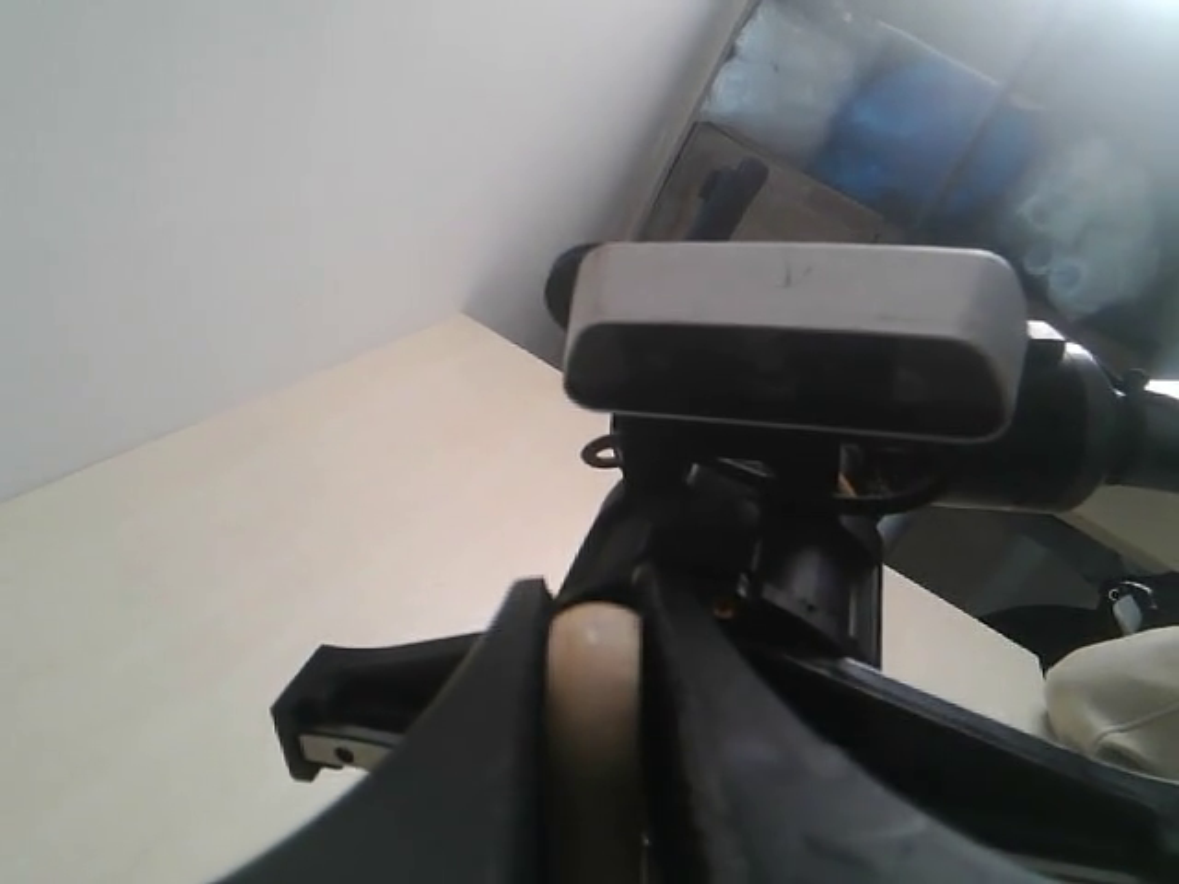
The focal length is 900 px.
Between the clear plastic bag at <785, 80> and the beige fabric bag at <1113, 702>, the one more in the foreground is the beige fabric bag.
